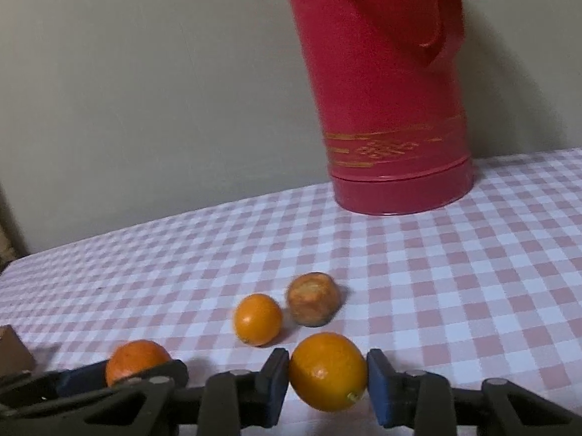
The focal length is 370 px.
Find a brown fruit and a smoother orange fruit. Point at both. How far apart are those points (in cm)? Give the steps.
Brown fruit: pixel (313, 293), depth ~ 22.5 cm
Smoother orange fruit: pixel (327, 366), depth ~ 12.9 cm
Difference in the image plane ~ 2.1 cm
Depth difference = 22.5 - 12.9 = 9.6 cm
Distance = sqrt(difference in the image plane**2 + depth difference**2) = sqrt(2.1**2 + 9.6**2) = 9.8 cm
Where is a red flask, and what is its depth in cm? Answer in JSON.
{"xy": [376, 4], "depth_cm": 23.3}
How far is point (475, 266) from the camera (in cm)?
24.5
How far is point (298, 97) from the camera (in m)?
0.42
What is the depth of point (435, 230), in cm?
29.6
